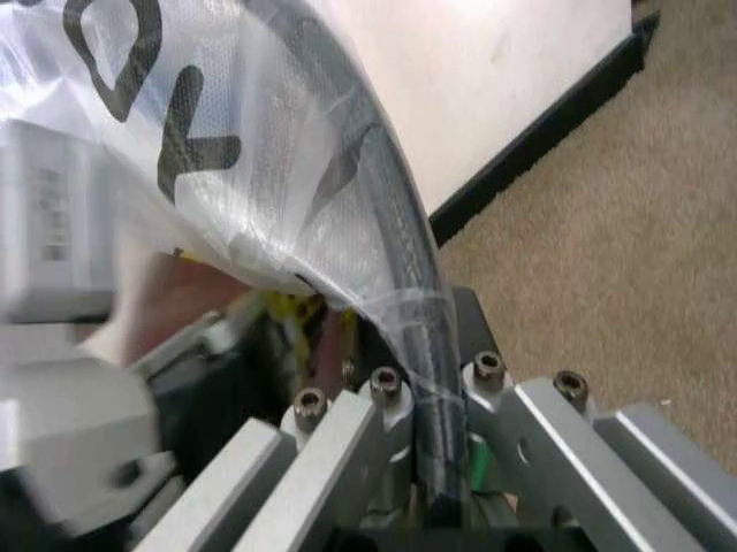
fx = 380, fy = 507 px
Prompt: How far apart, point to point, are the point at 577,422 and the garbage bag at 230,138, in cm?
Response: 8.7cm

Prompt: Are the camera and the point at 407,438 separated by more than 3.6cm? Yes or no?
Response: yes

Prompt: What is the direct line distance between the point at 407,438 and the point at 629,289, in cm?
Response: 43.8cm

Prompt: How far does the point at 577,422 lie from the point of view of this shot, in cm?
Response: 7.0cm

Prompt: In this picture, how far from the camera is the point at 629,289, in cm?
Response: 41.7cm

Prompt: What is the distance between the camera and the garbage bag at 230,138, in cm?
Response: 8.8cm

